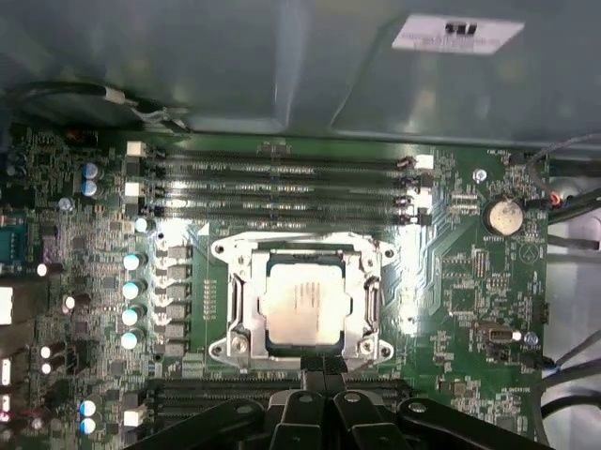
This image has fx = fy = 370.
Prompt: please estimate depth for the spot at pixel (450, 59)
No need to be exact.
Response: ~11 cm.

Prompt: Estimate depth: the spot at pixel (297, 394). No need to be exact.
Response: ~12 cm.

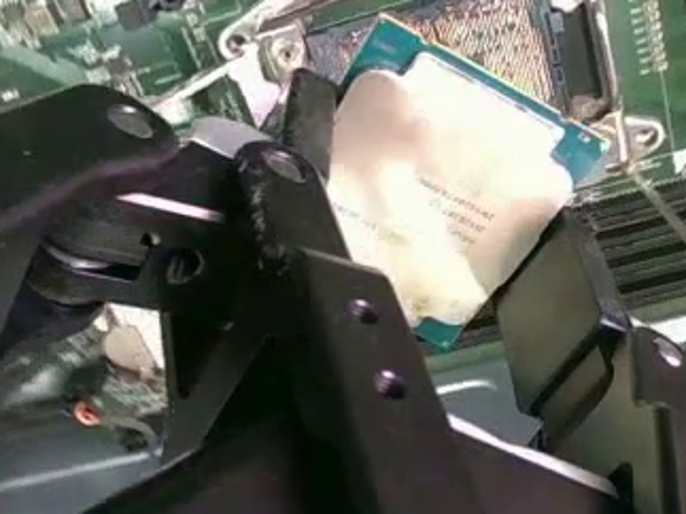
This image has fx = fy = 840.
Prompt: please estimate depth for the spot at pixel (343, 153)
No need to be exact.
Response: ~14 cm.

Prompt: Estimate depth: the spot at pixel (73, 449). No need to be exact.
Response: ~30 cm.

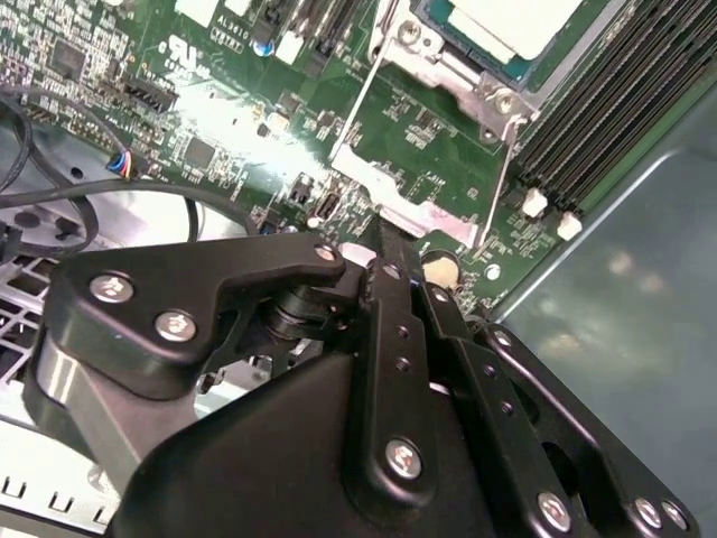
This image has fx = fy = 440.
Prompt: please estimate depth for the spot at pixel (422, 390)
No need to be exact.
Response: ~8 cm.

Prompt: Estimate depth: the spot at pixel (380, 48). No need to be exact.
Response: ~17 cm.

